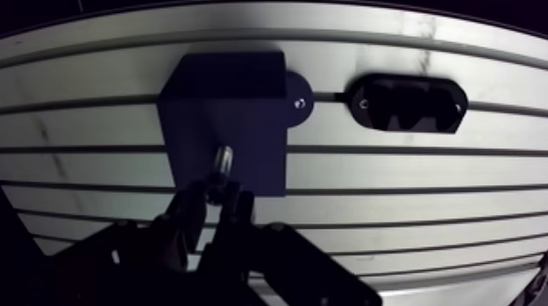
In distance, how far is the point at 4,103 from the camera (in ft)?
0.836

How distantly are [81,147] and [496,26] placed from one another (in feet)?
1.277

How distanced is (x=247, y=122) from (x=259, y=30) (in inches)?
3.17

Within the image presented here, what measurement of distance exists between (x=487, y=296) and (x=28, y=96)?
2.255 feet

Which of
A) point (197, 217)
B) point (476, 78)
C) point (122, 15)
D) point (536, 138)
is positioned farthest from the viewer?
point (536, 138)

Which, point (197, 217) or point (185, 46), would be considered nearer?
point (197, 217)

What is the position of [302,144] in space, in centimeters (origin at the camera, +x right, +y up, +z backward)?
(2.4, 0.7, -28.3)

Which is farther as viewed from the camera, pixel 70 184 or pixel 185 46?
pixel 70 184

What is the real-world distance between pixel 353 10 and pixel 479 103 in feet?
0.481

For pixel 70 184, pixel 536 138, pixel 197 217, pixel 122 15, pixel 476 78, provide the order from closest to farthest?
1. pixel 197 217
2. pixel 122 15
3. pixel 476 78
4. pixel 536 138
5. pixel 70 184

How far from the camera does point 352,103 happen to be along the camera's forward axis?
249 millimetres

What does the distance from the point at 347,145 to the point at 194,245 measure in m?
0.181

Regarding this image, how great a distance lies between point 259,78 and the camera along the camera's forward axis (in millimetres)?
199

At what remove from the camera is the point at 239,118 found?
0.187 meters

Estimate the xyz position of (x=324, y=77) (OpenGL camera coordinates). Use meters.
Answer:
(0.038, 0.057, -0.247)

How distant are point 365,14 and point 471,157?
18.0 cm

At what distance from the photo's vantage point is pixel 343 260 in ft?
1.264

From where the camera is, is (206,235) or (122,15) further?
(206,235)

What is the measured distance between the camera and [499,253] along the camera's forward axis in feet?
1.283

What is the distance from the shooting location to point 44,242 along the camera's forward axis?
389 millimetres

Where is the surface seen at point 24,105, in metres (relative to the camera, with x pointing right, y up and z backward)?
(-0.247, 0.049, -0.264)

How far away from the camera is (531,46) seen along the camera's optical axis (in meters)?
0.217

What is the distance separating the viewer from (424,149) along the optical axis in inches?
11.34
